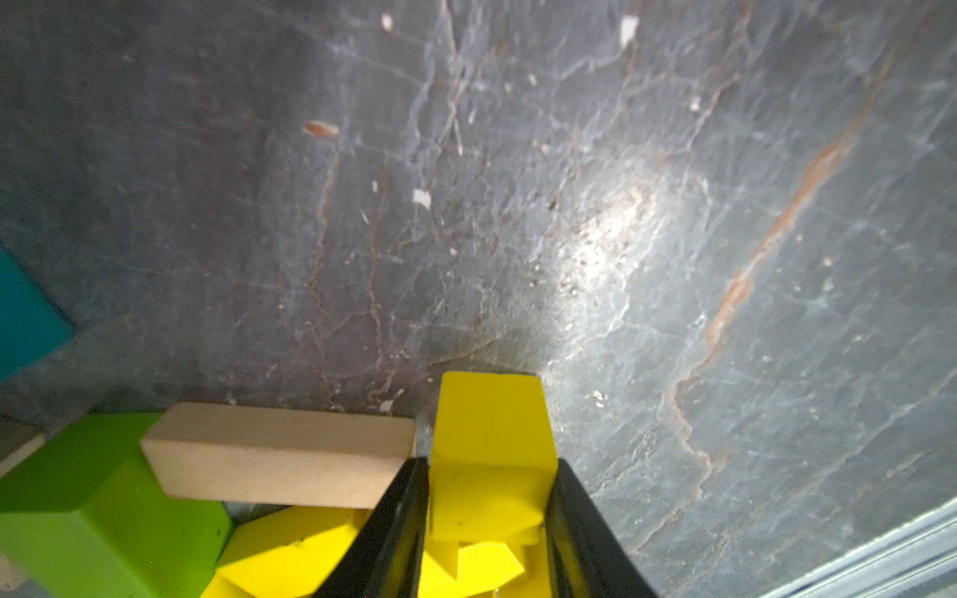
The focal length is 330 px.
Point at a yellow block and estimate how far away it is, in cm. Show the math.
Position in the image: (493, 468)
Edges: (431, 455), (557, 462)
Span in the image = √((557 - 431)² + (462 - 455)²) = 126 px
True span ≈ 3.0 cm
Distance from the camera = focal length × true span / span in the image = 330 × 3.0 / 126 = 7.9 cm
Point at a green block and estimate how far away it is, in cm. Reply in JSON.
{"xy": [94, 530], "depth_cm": 8.3}
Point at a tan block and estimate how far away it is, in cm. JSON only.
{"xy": [221, 451], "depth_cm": 9.1}
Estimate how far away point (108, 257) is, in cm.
8.0
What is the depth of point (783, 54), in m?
0.07
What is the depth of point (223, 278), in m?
0.08
